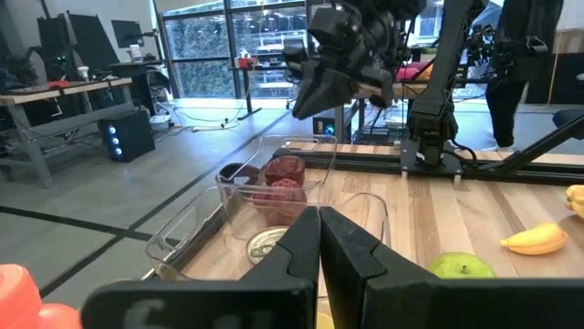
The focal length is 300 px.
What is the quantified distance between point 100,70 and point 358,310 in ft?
13.652

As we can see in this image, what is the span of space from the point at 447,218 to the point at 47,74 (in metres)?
4.089

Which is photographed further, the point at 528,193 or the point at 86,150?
the point at 86,150

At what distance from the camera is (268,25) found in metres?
4.632

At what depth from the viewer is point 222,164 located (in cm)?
303.8

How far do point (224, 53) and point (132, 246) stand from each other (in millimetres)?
3972

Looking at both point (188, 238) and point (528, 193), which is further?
point (528, 193)

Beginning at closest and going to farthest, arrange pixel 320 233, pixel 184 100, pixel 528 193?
1. pixel 320 233
2. pixel 528 193
3. pixel 184 100

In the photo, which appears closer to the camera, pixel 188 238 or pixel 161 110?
pixel 188 238

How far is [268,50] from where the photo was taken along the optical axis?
4.771 metres

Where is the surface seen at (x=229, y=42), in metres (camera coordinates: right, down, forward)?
(-1.063, -2.060, 4.859)

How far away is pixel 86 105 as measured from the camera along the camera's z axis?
10.523ft

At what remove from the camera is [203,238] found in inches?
19.09

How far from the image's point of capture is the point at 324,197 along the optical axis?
0.585 metres

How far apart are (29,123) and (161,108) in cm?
234.2

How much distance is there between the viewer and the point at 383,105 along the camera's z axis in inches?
15.50

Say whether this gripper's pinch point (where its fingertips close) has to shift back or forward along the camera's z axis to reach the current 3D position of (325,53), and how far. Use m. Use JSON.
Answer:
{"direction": "forward", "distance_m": 0.299}

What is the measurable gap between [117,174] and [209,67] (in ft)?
9.411

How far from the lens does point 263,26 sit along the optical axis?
15.307 ft

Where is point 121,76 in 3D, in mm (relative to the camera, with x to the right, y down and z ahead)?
(-2098, -1110, 3572)

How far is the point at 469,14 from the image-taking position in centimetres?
57.4

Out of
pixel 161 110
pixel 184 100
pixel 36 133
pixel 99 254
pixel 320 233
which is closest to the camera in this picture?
pixel 320 233

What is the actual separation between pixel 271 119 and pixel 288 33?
137.3 centimetres

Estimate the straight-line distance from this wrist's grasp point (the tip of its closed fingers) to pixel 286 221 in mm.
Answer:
360

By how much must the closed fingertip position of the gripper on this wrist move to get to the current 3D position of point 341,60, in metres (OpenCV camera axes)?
(0.054, -0.163, 0.288)

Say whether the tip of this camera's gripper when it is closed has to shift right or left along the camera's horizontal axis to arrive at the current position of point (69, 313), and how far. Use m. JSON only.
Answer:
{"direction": "left", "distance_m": 0.167}

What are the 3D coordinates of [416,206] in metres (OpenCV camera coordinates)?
(0.229, 0.072, 0.550)
